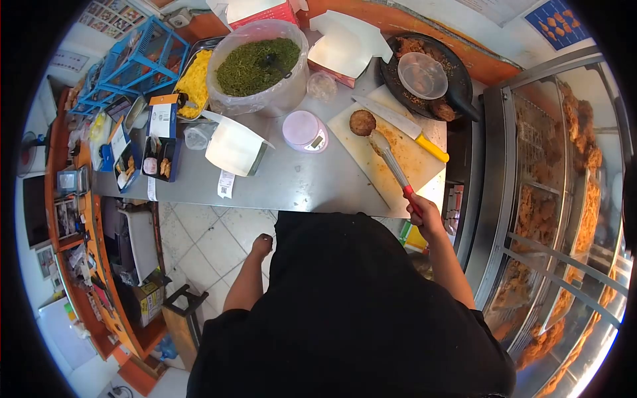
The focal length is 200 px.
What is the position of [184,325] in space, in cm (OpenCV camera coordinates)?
(-134.0, 109.5, 129.5)

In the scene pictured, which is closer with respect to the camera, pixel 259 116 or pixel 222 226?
pixel 259 116

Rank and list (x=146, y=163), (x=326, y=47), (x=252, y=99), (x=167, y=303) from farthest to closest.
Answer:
(x=167, y=303), (x=146, y=163), (x=326, y=47), (x=252, y=99)

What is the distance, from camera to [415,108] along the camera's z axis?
21.30 inches

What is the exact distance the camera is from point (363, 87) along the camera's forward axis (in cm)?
60.0

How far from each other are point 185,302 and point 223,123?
2041mm

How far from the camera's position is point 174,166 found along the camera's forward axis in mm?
613

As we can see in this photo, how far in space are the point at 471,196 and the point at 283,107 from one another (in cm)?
74.0

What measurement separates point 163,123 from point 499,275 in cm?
135.7

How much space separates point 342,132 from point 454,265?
496 millimetres

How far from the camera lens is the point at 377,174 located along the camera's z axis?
0.622 m

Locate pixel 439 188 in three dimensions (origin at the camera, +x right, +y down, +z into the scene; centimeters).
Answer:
(38.4, -6.6, 63.2)

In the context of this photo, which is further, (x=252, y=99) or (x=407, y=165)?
(x=407, y=165)

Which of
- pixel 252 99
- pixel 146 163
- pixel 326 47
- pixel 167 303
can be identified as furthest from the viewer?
pixel 167 303

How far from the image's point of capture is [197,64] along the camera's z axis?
19.86 inches

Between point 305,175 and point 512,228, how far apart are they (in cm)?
71.7

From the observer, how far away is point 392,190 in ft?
2.057

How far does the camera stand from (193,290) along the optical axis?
1.701 meters

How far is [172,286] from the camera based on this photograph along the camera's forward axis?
5.658 ft

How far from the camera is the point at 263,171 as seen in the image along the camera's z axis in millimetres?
641

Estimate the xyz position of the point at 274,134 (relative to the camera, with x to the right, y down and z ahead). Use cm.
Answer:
(-17.9, -23.6, 62.2)

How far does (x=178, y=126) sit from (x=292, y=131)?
0.459m

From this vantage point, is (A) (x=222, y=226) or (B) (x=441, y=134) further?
(A) (x=222, y=226)
